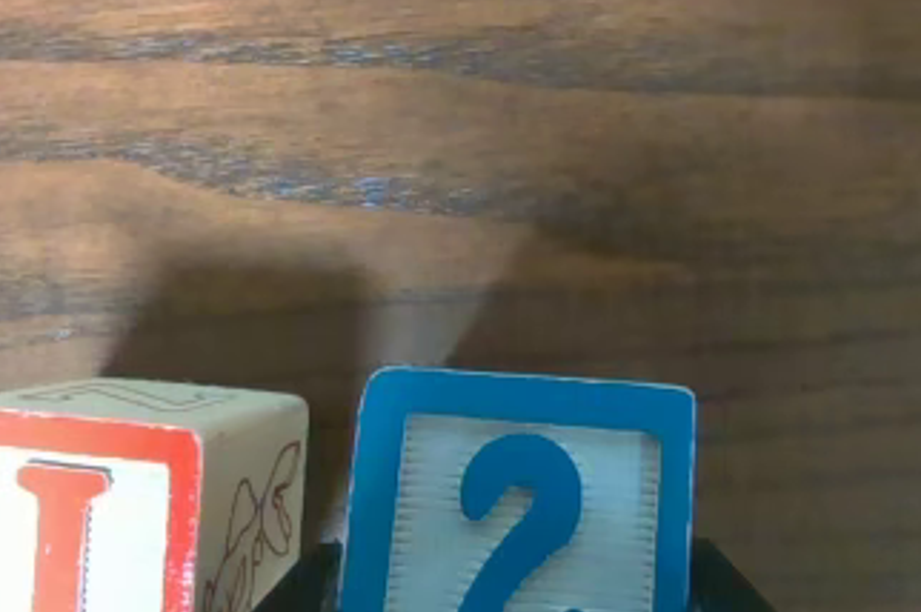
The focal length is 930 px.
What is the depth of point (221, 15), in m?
0.121
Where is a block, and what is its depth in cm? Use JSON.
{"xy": [513, 584], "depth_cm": 7.9}
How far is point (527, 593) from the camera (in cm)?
7.9
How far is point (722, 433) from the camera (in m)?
0.110
